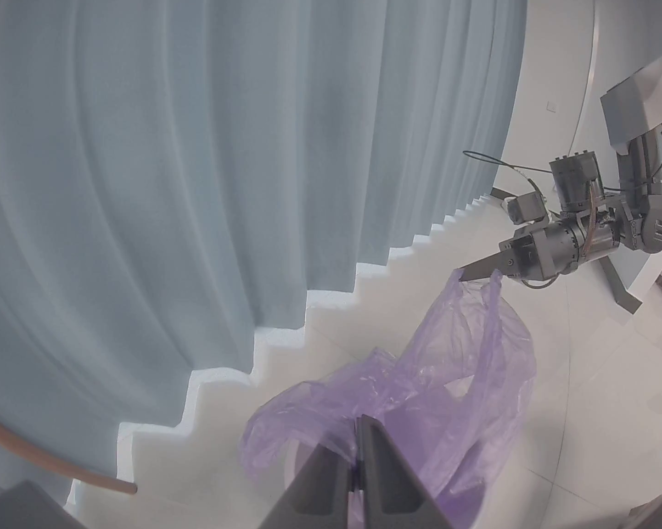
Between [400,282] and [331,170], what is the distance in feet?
1.474

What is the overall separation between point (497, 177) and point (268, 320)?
87.88 inches

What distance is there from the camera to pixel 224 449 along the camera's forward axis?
0.360 metres

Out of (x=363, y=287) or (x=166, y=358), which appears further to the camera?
(x=363, y=287)

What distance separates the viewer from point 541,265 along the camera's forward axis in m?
0.198

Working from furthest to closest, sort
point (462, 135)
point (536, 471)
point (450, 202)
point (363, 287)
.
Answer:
point (450, 202), point (462, 135), point (363, 287), point (536, 471)

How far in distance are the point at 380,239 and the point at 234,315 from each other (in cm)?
52.2

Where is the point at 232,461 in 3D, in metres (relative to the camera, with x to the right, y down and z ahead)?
(-0.198, 0.368, 0.344)

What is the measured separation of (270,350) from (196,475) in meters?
0.328

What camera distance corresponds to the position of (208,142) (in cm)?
33.3

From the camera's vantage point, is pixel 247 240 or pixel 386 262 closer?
pixel 247 240

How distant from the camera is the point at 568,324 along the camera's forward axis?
0.615 metres

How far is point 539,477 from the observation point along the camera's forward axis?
0.820ft

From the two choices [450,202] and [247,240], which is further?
[450,202]

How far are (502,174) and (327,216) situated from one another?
2.025 metres

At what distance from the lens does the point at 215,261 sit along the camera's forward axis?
0.348 m

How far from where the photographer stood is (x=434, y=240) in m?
1.060

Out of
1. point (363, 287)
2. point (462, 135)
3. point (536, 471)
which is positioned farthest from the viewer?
point (462, 135)

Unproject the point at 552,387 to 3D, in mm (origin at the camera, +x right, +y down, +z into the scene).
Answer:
(595, 312, 421)

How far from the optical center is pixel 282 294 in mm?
500

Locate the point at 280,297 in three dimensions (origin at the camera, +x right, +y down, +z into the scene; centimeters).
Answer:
(-10.9, 7.1, 50.6)

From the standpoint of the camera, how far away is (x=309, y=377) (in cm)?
51.0

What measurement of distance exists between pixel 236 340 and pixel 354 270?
365 millimetres
